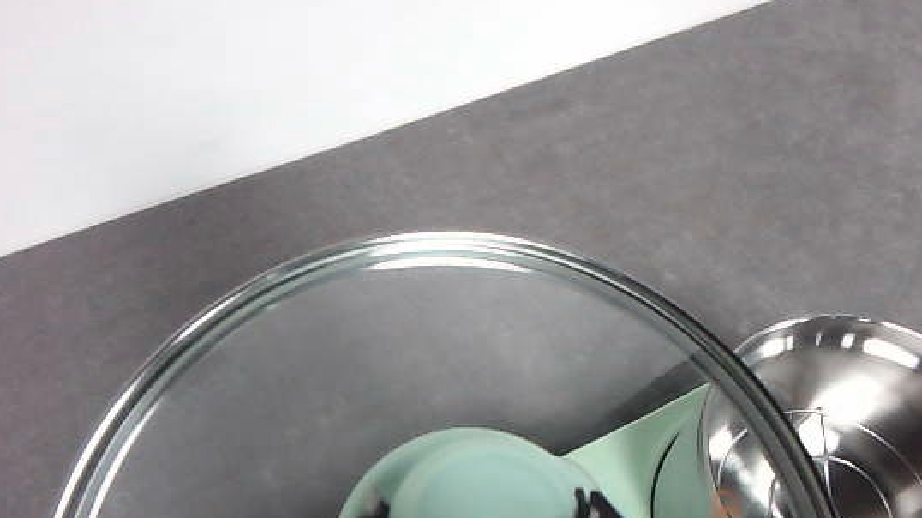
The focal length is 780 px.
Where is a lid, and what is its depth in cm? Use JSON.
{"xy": [314, 397], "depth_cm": 45.3}
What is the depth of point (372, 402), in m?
0.467
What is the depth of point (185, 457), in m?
0.439
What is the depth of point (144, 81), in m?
0.475
